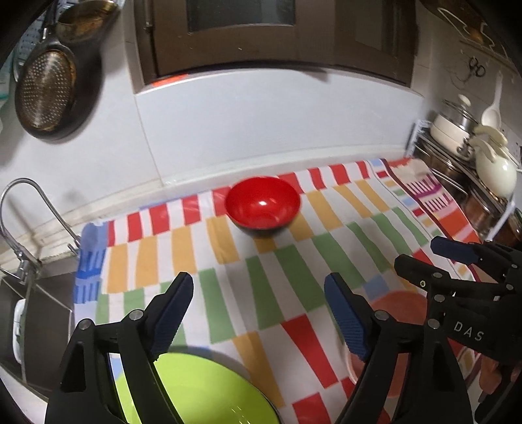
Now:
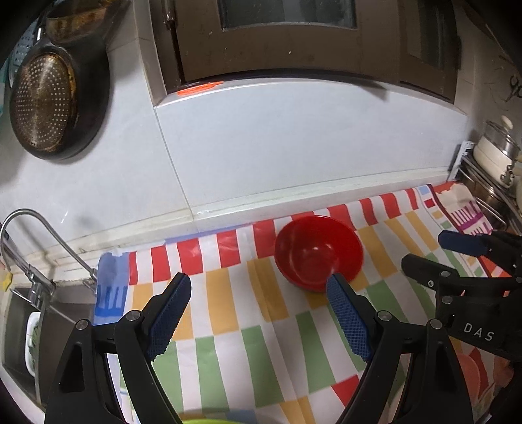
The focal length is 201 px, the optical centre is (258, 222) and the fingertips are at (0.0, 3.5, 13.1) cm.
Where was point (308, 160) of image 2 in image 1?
[258, 134]
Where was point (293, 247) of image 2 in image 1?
[242, 202]
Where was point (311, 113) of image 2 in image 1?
[259, 95]
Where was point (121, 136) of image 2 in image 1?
[107, 119]
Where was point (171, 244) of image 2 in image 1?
[144, 210]
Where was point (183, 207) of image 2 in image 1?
[154, 178]
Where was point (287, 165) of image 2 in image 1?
[240, 139]
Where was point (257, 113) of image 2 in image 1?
[215, 97]
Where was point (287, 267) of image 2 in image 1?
[237, 218]
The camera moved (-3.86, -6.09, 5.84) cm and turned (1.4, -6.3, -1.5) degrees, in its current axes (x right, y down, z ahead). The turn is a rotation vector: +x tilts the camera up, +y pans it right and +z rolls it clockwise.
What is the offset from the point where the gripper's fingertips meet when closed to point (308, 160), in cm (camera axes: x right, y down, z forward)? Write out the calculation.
Same point in image 1: (258, 134)
Lens distortion: too large to triangulate
Depth by eye ~ 31.8 cm
Right of the camera ~ 8.4 cm
Down from the camera ~ -10.3 cm
From the fingertips = (right, down, depth) - fingertips = (8.4, -10.3, 31.8) - (0.0, 3.5, 13.1) = (8.4, -13.8, 18.7) cm
Between the fingers? no
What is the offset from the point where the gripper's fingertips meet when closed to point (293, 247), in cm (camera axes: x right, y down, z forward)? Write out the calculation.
Same point in image 1: (242, 202)
Lens distortion: small
Without the rotation = (242, 202) rotated by (-1.4, 6.3, 1.5) degrees = (265, 207)
Parallax in y = 207 - 247 = -40 px
Pixels from centre = 207 - 222 = -15 px
Depth = (focal length * move down - pixels from centre * move ahead) / parallax = (201 * (-6.09) - (-15) * 5.84) / (-40) = (-1224.09 - (-87.6)) / (-40) = -1136.49 / (-40) = 28.4 cm
Right of the camera = (x - centre x) * depth / focal length = (293 - 258) * 28.4 / 201 = 4.9 cm
Down from the camera = (y - centre y) * depth / focal length = (247 - 222) * 28.4 / 201 = 3.5 cm
From the fingertips = (right, down, depth) - fingertips = (4.9, 3.5, 28.4) - (0.0, 3.5, 13.1) = (4.9, 0.0, 15.3) cm
Between the fingers? no
